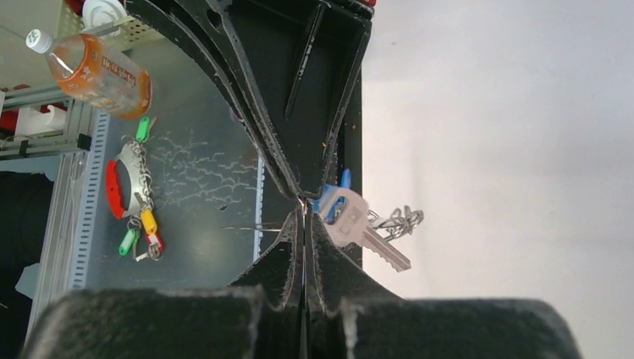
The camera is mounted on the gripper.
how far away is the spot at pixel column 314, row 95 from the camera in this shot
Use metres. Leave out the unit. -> 0.161
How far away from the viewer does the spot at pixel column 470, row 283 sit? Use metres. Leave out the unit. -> 0.456
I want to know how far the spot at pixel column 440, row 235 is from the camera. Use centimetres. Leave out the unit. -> 47.9
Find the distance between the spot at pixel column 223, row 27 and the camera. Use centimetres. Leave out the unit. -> 13.8
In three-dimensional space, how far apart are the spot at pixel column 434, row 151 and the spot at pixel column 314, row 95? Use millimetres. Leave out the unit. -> 379
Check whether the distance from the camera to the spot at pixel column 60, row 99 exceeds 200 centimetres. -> no
